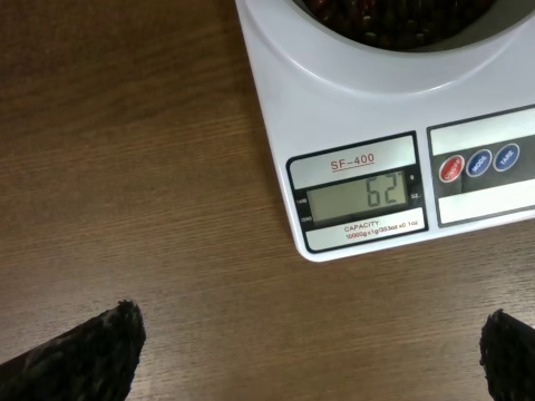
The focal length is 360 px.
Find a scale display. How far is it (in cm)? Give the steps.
Location: (369, 194)
Edge pixels: (310, 205), (405, 186)
Size in the image = √((405 - 310)² + (205 - 186)²) = 97 px
Physical size ≈ 5.2 cm
Distance = focal length · physical size / size in the image = 360 · 5.2 / 97 = 19.3 cm
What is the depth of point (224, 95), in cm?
20.4
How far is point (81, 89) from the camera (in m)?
0.205
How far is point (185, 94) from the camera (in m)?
0.204
